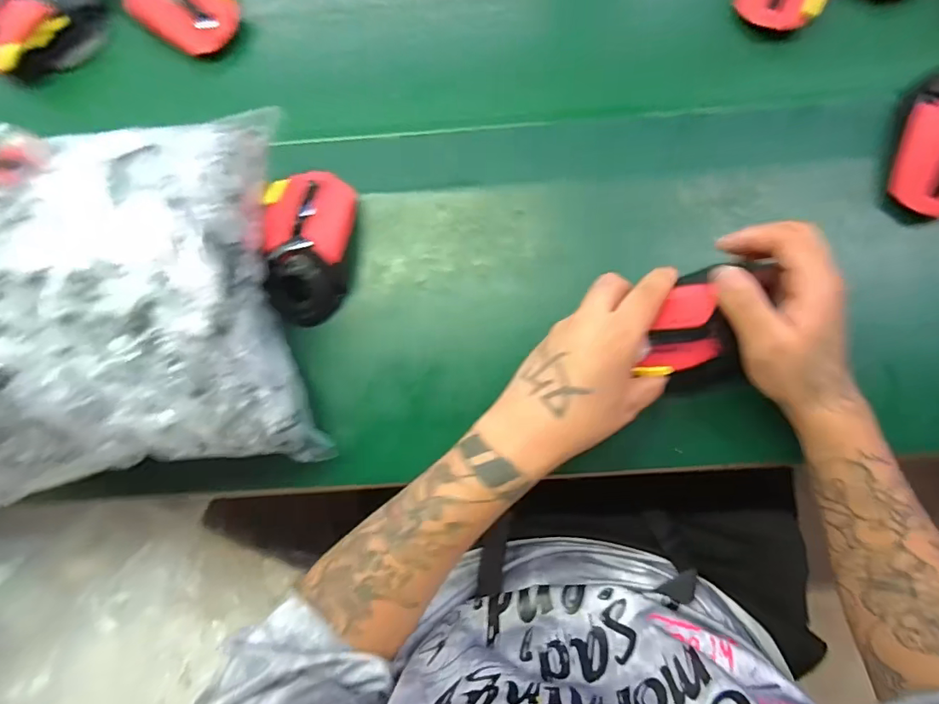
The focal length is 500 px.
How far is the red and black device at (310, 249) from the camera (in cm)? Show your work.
Opposite edges: (313, 170), (303, 326)
Actual size ≈ 13.1 cm
Apparent size = sqrt((313 - 303)^2 + (326 - 170)^2) = 156 px
Depth = focal length * actual size / apparent size = 500 * 13.1 / 156 = 42.0 cm
